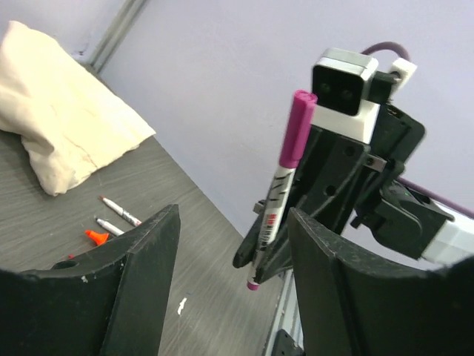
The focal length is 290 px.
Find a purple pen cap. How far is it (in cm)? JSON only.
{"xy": [298, 127], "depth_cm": 15.2}
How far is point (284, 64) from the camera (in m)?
0.63
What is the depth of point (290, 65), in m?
0.63
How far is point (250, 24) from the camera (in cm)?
63.4
